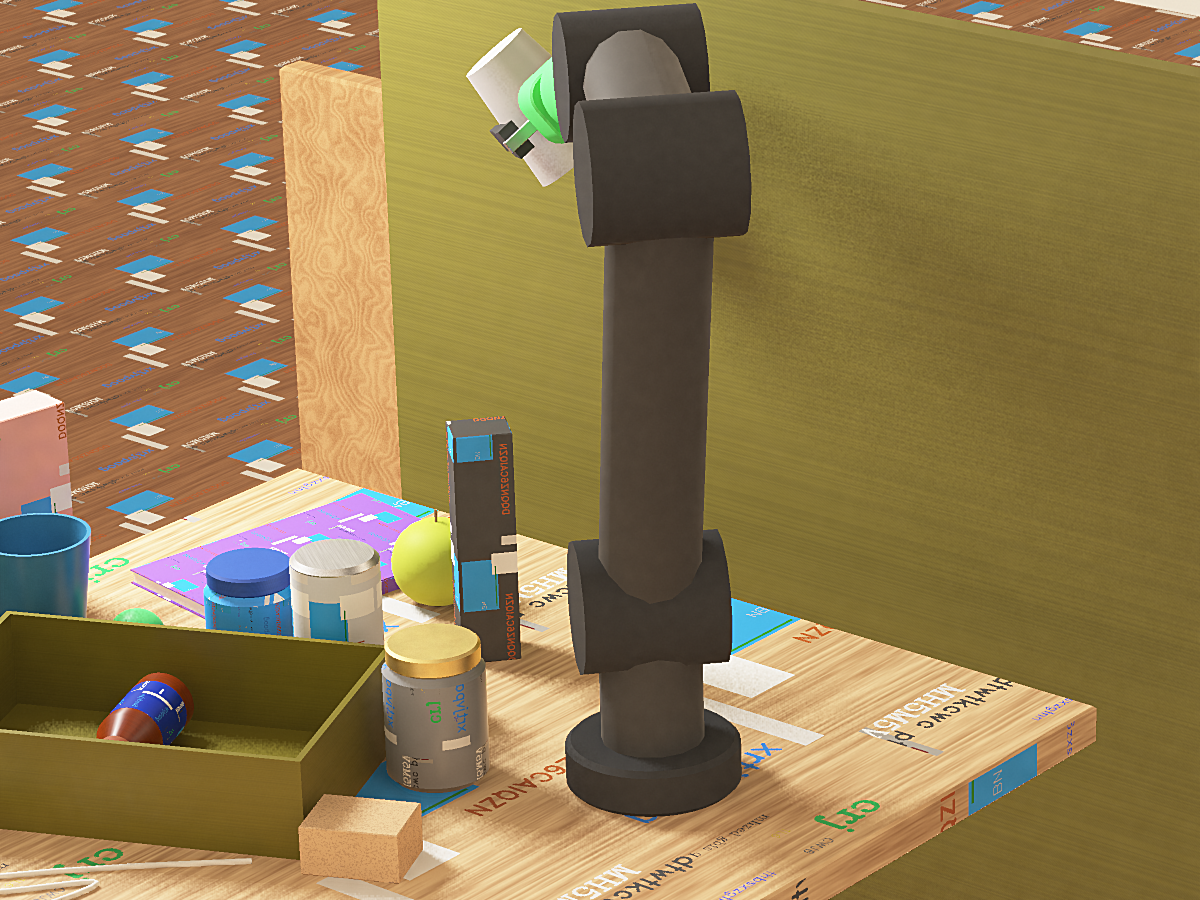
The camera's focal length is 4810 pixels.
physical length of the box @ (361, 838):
0.09 m
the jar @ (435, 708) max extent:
0.12 m
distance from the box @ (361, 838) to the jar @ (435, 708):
0.14 m
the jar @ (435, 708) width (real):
0.07 m
